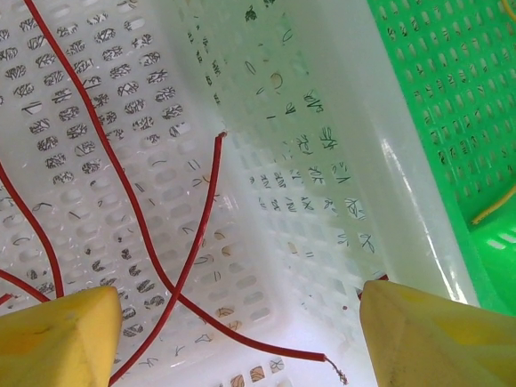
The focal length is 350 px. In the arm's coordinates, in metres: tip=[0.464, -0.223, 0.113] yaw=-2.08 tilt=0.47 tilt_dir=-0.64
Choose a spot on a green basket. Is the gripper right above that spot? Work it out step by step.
Green basket: pixel (447, 31)
Where the gripper would land: (229, 243)
Error right in the image ≈ 0.117 m
Error up in the image ≈ 0.108 m
Image right, in the arm's axes = (cos(yaw), sin(yaw)) = (cos(-2.08), sin(-2.08)) = (-0.487, -0.873)
Image up, in the arm's axes = (-sin(yaw), cos(yaw)) = (0.873, -0.487)
Move = error right × image right + error up × image up = 0.117 × (-0.487, -0.873) + 0.108 × (0.873, -0.487) = (0.037, -0.155) m
New position = tip + move = (0.464, -0.223) + (0.037, -0.155) = (0.501, -0.378) m
Distance to move = √(0.037² + (-0.155)²) = 0.159 m
Lined up (within 0.02 m)? 0.159 ≥ 0.02, so no
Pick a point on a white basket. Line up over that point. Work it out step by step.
White basket: pixel (268, 46)
Where the gripper would land: (229, 243)
Error right in the image ≈ 0.010 m
Error up in the image ≈ 0.072 m
Image right, in the arm's axes = (cos(yaw), sin(yaw)) = (cos(-2.08), sin(-2.08)) = (-0.487, -0.873)
Image up, in the arm's axes = (-sin(yaw), cos(yaw)) = (0.873, -0.487)
Move = error right × image right + error up × image up = 0.010 × (-0.487, -0.873) + 0.072 × (0.873, -0.487) = (0.058, -0.044) m
New position = tip + move = (0.464, -0.223) + (0.058, -0.044) = (0.522, -0.267) m
Distance to move = √(0.058² + (-0.044)²) = 0.073 m
Already lined up (within 0.02 m)? 0.073 ≥ 0.02, so no
